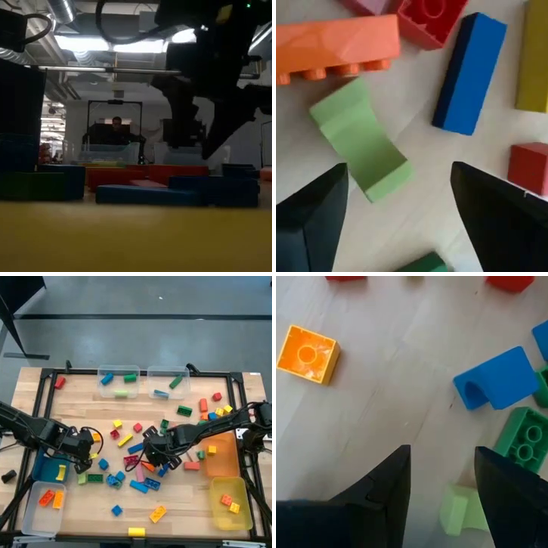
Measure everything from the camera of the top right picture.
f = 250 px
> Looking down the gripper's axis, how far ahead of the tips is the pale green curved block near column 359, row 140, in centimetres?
about 2.6cm
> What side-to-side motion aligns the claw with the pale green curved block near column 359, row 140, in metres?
0.019m to the left
